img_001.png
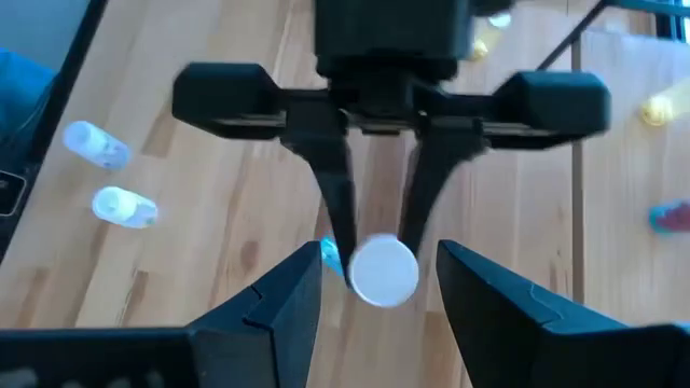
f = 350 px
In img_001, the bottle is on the left.
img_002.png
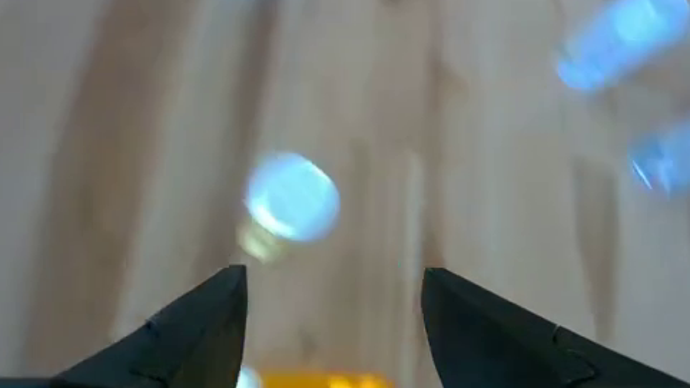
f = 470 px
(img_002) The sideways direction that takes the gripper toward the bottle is right.
